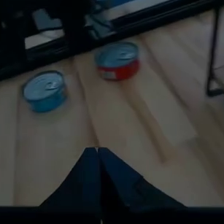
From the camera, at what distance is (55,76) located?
0.446 metres

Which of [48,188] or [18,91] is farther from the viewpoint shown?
[18,91]

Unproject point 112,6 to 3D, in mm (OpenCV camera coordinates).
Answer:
(-3, -309, 703)

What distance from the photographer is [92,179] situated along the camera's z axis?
0.072 meters

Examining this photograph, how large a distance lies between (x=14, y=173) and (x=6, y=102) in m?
0.194

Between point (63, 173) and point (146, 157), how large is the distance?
11.9 centimetres

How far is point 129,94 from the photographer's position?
1.410 ft

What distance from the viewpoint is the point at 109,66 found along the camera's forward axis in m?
0.445

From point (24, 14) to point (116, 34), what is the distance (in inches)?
10.70

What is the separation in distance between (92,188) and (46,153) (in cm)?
31.9

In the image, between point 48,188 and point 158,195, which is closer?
point 158,195

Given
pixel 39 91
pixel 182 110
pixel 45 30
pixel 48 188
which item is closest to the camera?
pixel 48 188

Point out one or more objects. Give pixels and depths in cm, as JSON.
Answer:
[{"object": "blue tin", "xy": [44, 90], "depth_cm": 42.6}, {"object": "red tin", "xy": [117, 59], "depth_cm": 45.7}]

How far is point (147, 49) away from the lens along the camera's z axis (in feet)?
1.705

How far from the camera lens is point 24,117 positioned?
0.436 metres

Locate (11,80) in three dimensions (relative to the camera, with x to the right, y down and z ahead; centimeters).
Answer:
(-24.2, -7.6, 53.9)

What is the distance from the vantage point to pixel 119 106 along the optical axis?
412 millimetres

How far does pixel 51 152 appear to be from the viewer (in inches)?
14.38
